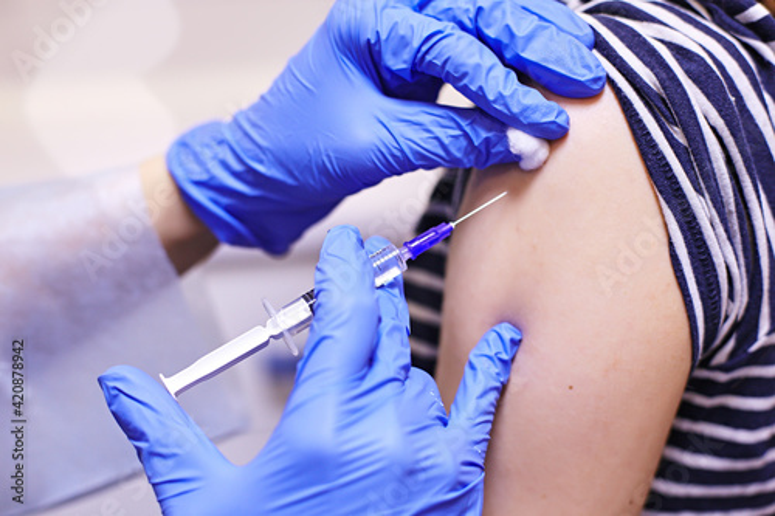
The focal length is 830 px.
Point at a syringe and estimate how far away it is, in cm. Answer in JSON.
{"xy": [306, 310], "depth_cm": 31.7}
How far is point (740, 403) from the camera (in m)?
0.326
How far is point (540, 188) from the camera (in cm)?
30.3
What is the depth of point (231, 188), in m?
0.391
